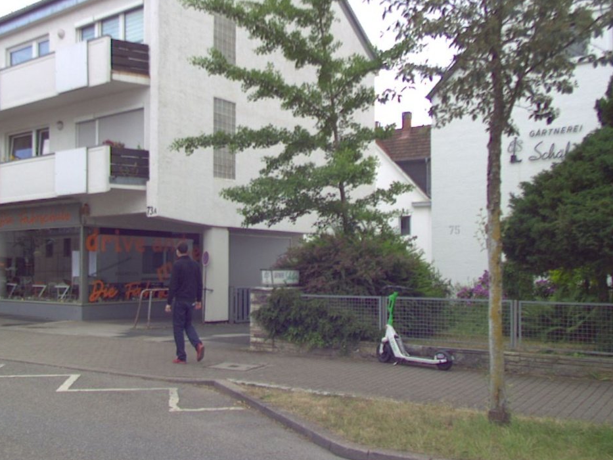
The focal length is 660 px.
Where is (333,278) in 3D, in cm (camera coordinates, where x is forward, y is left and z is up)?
(1187, -46, -85)

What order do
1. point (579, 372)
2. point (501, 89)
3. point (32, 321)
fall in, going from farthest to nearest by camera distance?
1. point (32, 321)
2. point (579, 372)
3. point (501, 89)

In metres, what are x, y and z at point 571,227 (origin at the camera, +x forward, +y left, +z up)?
(8.65, -3.30, 0.02)

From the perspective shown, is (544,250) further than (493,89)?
Yes

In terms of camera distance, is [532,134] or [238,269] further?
[238,269]

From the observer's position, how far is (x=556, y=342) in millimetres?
13057

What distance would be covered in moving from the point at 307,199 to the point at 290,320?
12.2 feet

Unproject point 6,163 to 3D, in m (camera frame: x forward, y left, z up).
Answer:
(18.34, 8.73, 1.87)

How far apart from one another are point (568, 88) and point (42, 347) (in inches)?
402

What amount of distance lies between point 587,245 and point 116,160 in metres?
11.5

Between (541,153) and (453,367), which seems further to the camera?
(541,153)

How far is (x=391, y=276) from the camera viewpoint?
41.7ft

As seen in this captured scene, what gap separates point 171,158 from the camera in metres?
16.8

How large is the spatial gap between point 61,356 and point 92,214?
7.47 meters

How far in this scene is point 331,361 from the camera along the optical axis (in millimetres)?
10098

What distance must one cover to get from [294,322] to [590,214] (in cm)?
480

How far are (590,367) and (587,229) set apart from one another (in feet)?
5.66

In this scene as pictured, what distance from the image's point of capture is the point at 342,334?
34.9 ft

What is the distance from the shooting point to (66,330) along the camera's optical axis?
49.9 feet

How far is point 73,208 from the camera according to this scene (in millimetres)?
18264

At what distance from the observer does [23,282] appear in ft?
79.6

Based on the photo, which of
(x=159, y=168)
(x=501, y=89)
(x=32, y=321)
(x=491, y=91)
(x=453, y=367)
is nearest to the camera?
(x=501, y=89)

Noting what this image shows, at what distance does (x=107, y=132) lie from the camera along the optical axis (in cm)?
1794
